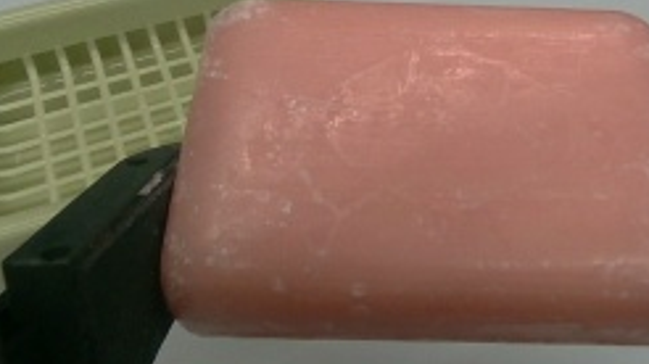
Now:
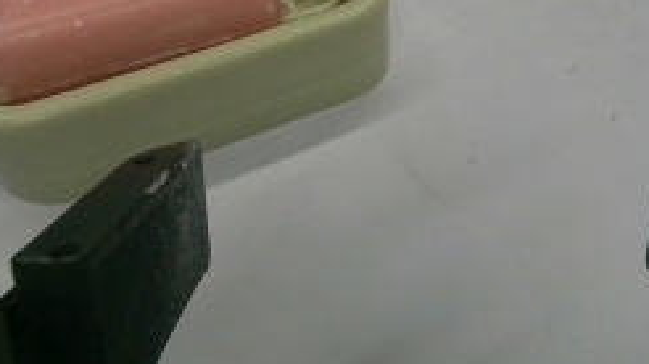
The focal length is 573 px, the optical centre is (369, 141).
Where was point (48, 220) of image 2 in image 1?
hidden
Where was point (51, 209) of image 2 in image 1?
hidden
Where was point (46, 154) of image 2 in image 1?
hidden
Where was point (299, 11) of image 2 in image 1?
hidden
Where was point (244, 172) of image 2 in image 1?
hidden
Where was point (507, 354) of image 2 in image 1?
out of view
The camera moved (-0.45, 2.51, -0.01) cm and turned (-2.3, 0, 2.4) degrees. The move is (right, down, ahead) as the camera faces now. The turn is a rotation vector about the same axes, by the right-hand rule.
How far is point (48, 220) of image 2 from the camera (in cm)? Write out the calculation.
In image 1: hidden, so can't triangulate
Estimated depth ≈ 15.3 cm
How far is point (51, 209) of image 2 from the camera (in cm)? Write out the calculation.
In image 1: hidden, so can't triangulate
Estimated depth ≈ 15.5 cm
